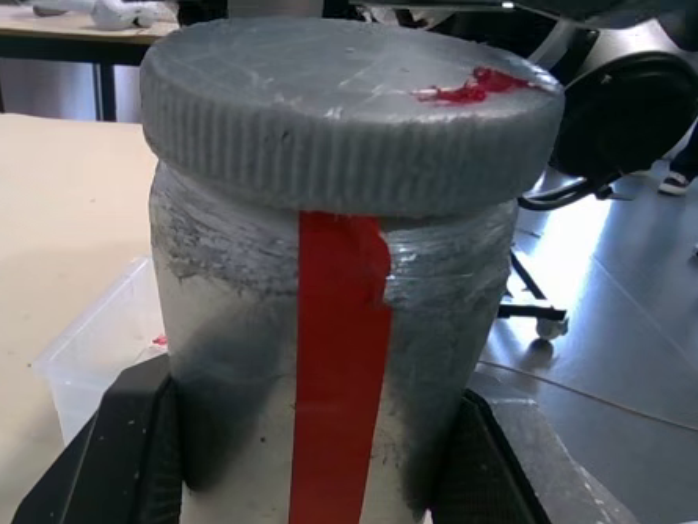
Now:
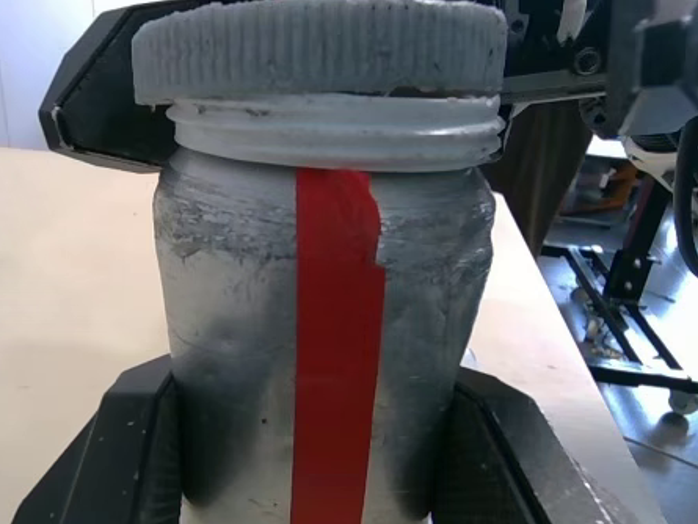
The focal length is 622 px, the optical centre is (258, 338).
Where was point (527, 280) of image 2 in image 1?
hidden
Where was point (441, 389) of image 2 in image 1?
on the gripper
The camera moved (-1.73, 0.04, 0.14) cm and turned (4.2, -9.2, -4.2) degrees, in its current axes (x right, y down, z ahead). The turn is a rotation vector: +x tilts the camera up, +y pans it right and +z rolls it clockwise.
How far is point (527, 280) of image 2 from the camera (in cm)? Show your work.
In image 1: hidden, so can't triangulate
Estimated depth ≈ 44.3 cm
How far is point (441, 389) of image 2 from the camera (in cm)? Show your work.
In image 1: it moves with the camera, so can't triangulate
Estimated depth ≈ 7.8 cm
